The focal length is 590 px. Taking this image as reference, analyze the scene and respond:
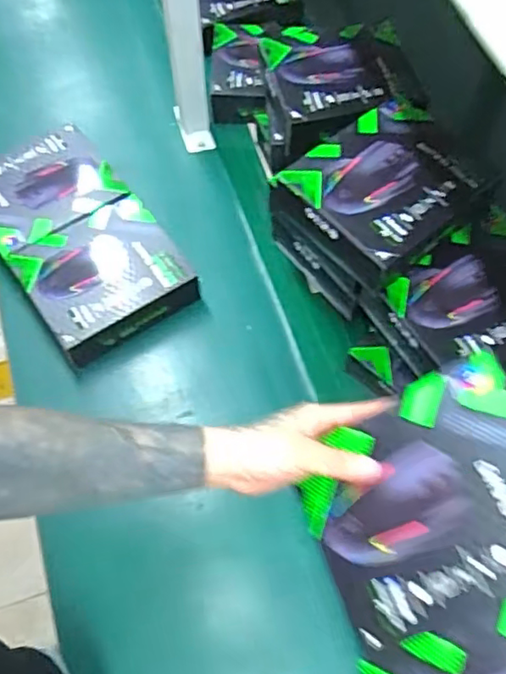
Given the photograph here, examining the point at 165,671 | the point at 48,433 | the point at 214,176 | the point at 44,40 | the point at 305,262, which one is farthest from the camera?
the point at 44,40

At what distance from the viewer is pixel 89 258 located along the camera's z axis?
0.746m

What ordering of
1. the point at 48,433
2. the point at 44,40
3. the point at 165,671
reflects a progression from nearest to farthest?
1. the point at 48,433
2. the point at 165,671
3. the point at 44,40

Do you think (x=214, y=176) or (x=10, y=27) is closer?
(x=214, y=176)

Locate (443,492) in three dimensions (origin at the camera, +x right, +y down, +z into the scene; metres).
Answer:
(0.136, 0.111, 0.410)

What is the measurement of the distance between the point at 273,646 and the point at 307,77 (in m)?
0.672

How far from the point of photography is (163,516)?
2.213 ft

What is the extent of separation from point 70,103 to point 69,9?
0.616 ft

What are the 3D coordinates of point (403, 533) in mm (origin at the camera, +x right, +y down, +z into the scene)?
(109, 143, 419)

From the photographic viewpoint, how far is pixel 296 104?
2.417 ft

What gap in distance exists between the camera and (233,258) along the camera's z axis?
801 mm

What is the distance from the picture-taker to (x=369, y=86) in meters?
0.745

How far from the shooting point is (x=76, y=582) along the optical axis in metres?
0.649

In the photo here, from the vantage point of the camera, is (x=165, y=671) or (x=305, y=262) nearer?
(x=165, y=671)

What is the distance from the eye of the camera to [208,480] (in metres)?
0.467

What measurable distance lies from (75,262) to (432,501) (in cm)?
51.9

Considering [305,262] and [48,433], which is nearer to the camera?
[48,433]

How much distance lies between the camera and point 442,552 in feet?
1.318

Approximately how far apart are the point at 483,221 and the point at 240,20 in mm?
601

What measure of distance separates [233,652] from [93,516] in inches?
8.42

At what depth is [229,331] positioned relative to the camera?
2.534 feet

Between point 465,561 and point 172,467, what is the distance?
0.223 m

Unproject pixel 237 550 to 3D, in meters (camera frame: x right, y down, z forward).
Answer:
(-0.017, 0.244, 0.662)
